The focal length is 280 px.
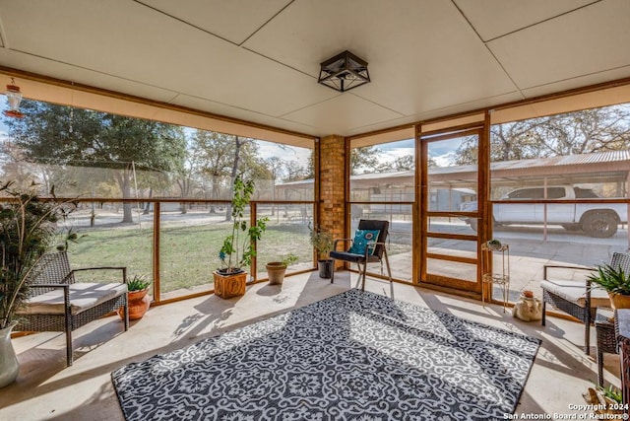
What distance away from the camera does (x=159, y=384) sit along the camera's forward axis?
6.34 ft

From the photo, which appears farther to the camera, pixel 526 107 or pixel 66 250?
pixel 526 107

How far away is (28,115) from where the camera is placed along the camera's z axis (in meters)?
2.88

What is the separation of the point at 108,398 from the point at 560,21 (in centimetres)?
382

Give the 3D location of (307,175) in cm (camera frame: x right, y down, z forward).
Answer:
(-13, -64, 513)

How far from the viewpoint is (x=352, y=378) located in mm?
2004

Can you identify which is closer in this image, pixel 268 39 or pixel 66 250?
pixel 268 39

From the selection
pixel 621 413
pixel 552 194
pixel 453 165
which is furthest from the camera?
pixel 453 165

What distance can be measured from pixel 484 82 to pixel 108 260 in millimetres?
4366

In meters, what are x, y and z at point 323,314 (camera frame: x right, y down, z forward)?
(0.09, 1.15, 3.15)

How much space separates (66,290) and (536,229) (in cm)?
467

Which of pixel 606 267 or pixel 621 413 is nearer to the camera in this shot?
pixel 621 413

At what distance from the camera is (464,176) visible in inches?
152

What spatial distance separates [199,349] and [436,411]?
1838 millimetres

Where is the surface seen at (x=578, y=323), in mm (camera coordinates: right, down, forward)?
(2714, 1167, 2918)

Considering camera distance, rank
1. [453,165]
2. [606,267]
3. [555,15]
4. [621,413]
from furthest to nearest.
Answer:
[453,165]
[606,267]
[555,15]
[621,413]

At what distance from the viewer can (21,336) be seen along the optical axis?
263cm

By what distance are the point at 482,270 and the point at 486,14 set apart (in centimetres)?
293

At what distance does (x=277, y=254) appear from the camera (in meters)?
4.66

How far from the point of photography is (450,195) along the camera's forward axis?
396 cm

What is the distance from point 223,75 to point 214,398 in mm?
2645

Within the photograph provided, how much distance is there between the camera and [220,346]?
2.43 m

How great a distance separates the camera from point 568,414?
1.67 m
